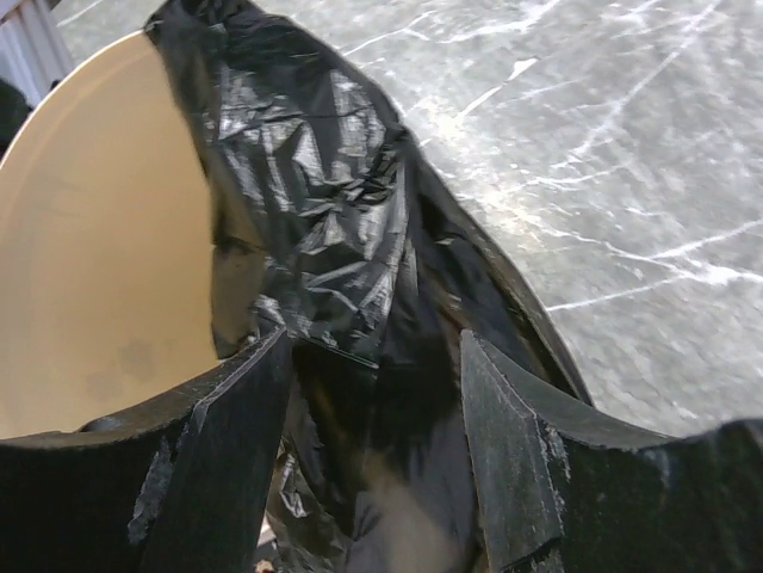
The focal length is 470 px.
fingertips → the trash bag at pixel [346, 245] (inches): 1.3
